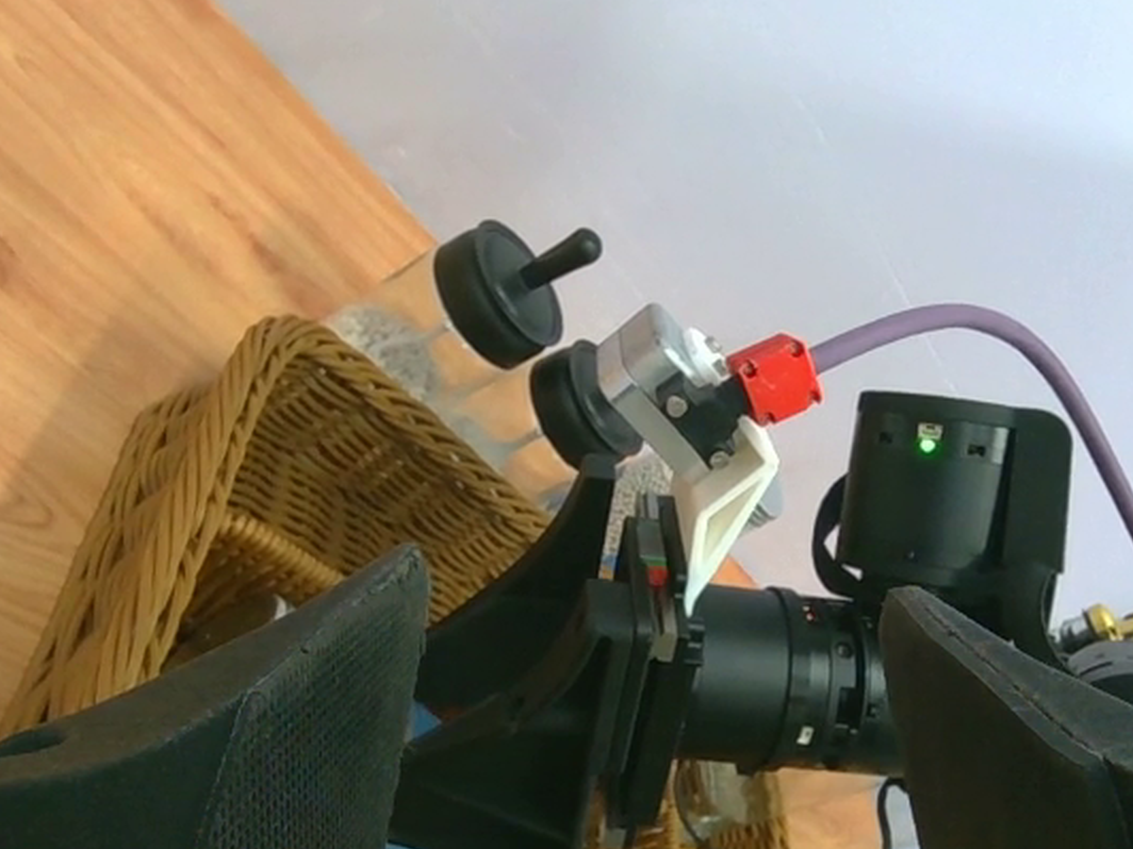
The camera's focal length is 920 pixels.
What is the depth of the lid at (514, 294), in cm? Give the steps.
Actual span ~ 6.0 cm
Endpoints: (509, 367), (518, 237)
Span in the image = sqrt((518 - 509)**2 + (367 - 237)**2) = 130 px
Distance = focal length * actual span / span in the image = 920 * 6.0 / 130 = 42.5 cm
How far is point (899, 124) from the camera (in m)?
0.541
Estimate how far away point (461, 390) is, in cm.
41.3
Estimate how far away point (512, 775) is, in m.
0.254
